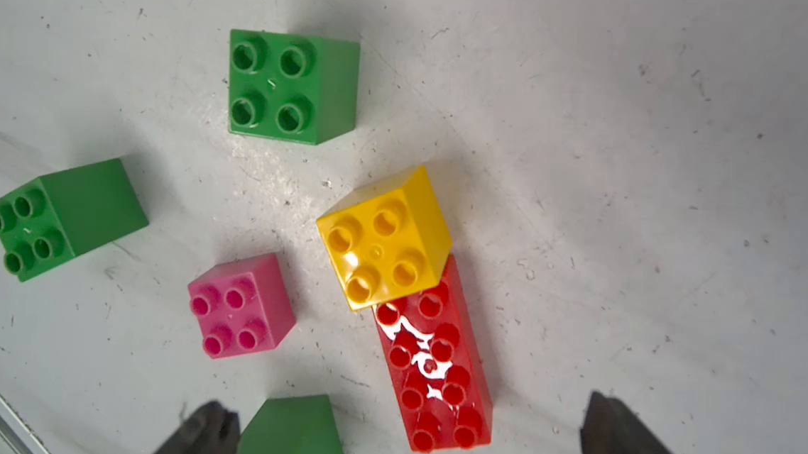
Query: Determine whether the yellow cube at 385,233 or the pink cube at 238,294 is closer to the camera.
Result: the yellow cube
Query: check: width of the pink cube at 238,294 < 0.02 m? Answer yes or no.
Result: no
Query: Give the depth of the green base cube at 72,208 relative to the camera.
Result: 0.185 m
